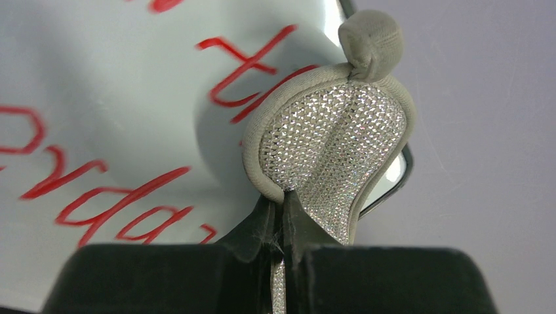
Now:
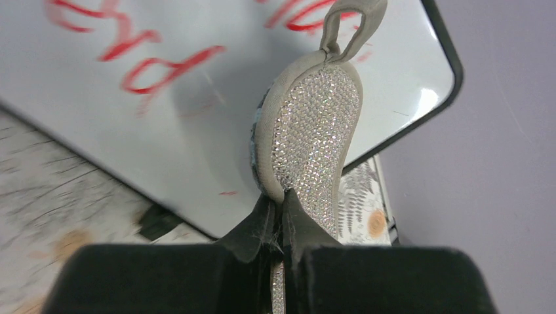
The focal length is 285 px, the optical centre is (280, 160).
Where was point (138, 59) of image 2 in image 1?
[77, 191]
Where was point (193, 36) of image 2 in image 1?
[152, 163]
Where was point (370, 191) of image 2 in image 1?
hidden
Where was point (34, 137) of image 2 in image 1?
out of view
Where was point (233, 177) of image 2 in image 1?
hidden
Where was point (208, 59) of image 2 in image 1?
[170, 182]
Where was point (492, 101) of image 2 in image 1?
[420, 143]
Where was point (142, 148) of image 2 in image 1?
hidden
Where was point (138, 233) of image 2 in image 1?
out of view
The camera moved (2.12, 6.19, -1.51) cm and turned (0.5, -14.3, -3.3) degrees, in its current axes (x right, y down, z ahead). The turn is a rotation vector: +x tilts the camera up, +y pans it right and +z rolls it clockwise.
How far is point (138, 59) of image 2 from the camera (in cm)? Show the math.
Match in image 1: (77, 191)
Lens distortion: small
With the camera's turn undone = (77, 191) rotated by (-0.5, 14.3, 3.3) degrees = (168, 181)
Disparity in y = 181 − 59 = 122 px
Pixels from centre = 181 − 160 = 21 px
Depth = (focal length × move down − pixels from centre × move ahead) ÷ disparity = (285 × 6.19 − 21 × (-1.51)) ÷ 122 = (1764.15 − (-31.71)) ÷ 122 = 1795.86 ÷ 122 = 14.7 cm
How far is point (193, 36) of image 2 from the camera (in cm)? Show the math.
Match in image 1: (152, 163)
Lens distortion: small
With the camera's turn undone = (152, 163) rotated by (-0.5, 14.3, 3.3) degrees = (230, 160)
Disparity in y = 160 − 36 = 124 px
Pixels from centre = 160 − 160 = 0 px
Depth = (focal length × move down − pixels from centre × move ahead) ÷ disparity = (285 × 6.19 − 0 × (-1.51)) ÷ 124 = (1764.15 − 0) ÷ 124 = 1764.15 ÷ 124 = 14.2 cm
